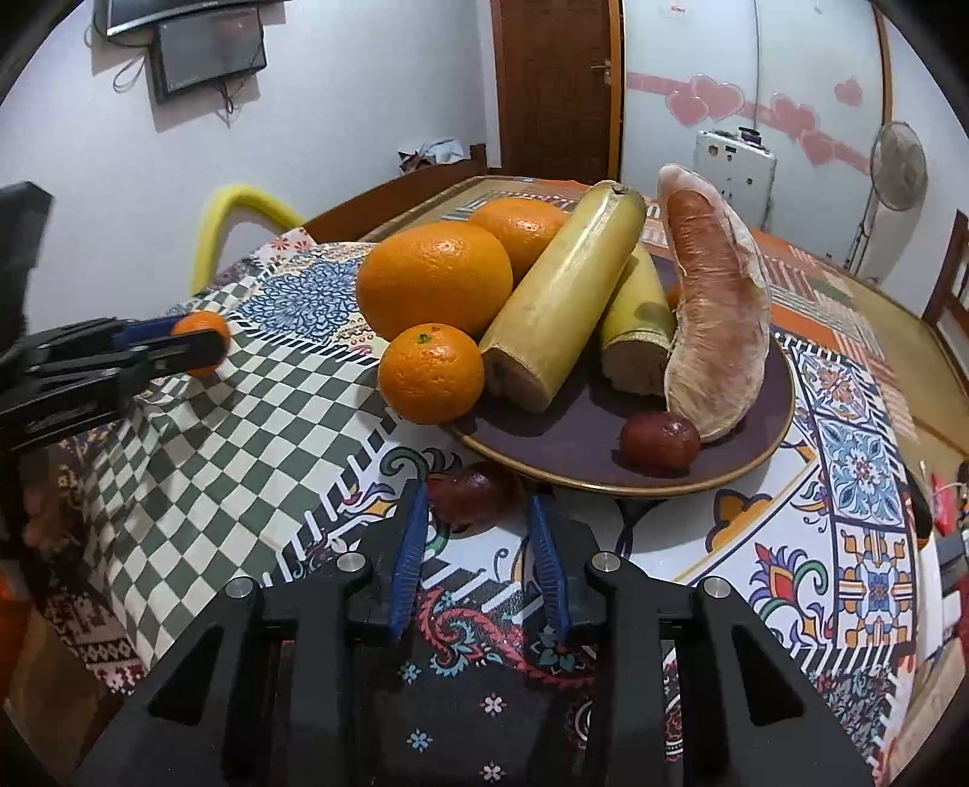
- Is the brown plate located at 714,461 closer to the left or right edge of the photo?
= right
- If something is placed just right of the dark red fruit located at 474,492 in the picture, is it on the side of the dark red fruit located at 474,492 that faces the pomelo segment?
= yes
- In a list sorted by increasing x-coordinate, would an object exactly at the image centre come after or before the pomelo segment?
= before
